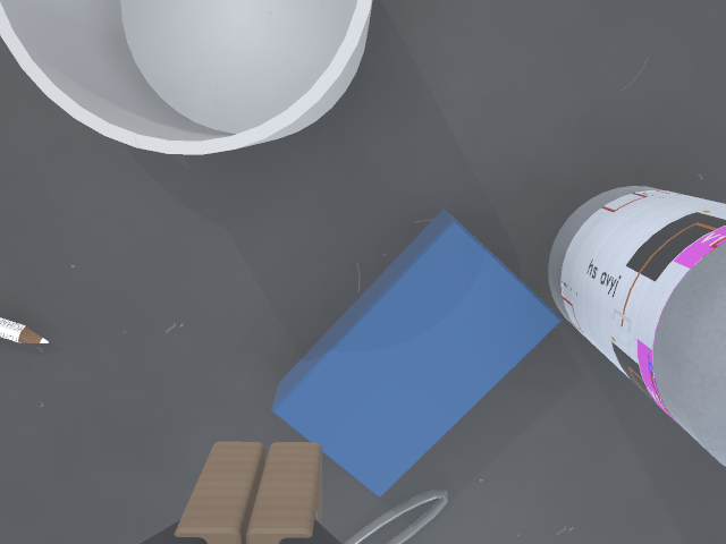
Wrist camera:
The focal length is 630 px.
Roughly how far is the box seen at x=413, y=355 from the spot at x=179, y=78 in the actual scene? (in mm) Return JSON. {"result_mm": 122}
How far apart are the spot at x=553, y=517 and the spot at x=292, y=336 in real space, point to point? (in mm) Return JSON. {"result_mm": 131}
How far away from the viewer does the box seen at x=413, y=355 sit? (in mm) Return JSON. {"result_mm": 211}
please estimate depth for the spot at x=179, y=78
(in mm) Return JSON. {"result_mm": 210}
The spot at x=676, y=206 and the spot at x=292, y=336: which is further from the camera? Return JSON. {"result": "spot at x=292, y=336"}
